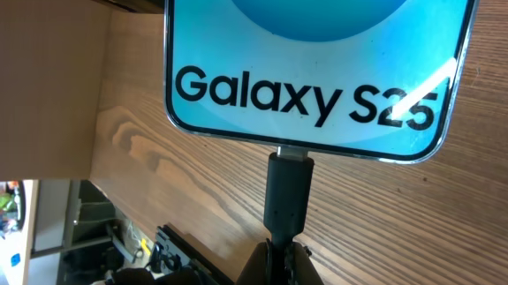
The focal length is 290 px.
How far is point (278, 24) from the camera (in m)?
0.07
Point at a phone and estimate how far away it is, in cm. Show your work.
Pixel: (309, 72)
Endpoints: (165, 78), (459, 78)
Size in the image = 459 - 165 = 294 px
Real size ≈ 7.0 cm
Depth = focal length · real size / size in the image = 290 · 7.0 / 294 = 6.9 cm
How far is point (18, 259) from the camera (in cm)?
191.5
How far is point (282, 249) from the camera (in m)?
0.09
